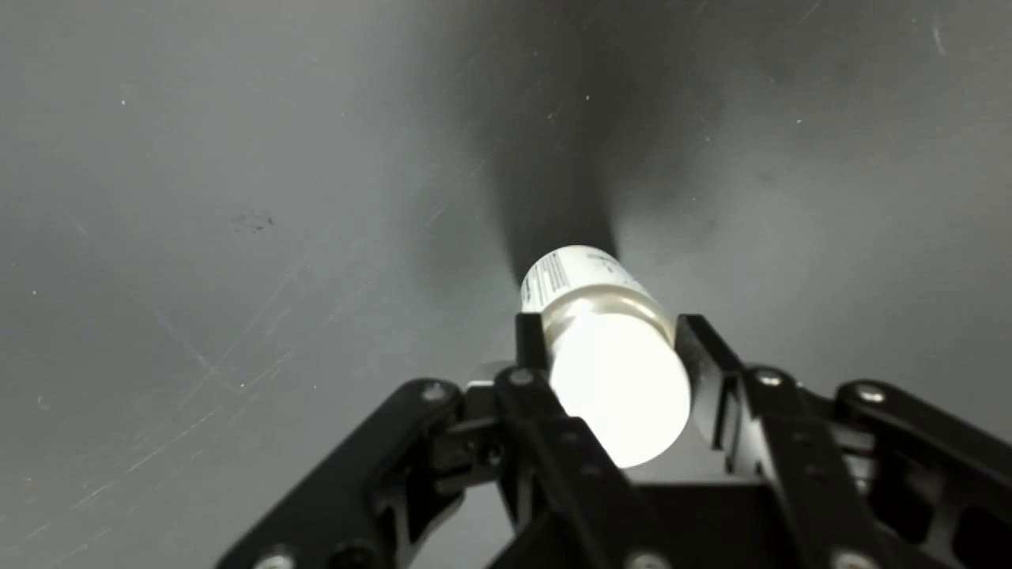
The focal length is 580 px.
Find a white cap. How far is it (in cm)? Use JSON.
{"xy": [620, 378], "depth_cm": 15.3}
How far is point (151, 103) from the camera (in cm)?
26.6
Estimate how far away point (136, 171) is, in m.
0.27
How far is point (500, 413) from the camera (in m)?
0.12
